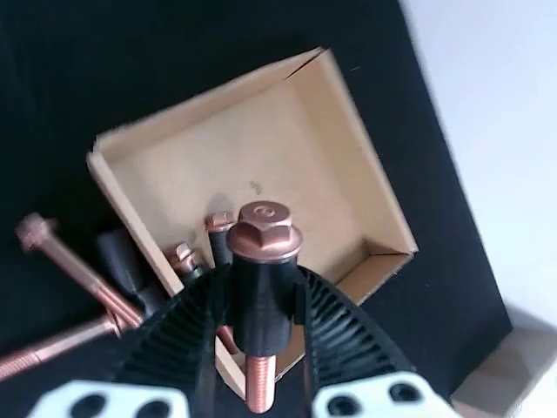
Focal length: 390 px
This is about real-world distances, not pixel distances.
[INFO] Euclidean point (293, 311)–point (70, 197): 7 in
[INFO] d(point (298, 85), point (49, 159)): 7 in
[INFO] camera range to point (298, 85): 11 in
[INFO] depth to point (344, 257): 12 in
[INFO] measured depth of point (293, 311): 5 in
